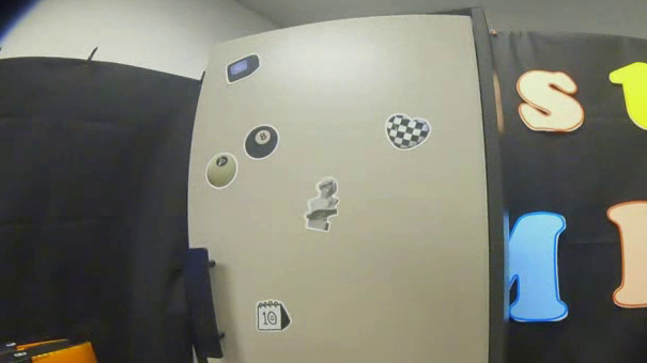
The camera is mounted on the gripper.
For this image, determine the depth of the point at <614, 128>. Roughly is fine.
approximately 67 centimeters
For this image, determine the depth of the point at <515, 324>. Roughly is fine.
approximately 64 centimeters
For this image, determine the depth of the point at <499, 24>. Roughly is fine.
approximately 98 centimeters
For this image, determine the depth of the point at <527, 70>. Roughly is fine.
approximately 84 centimeters
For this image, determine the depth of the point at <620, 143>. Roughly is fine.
approximately 65 centimeters
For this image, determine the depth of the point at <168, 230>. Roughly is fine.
approximately 99 centimeters
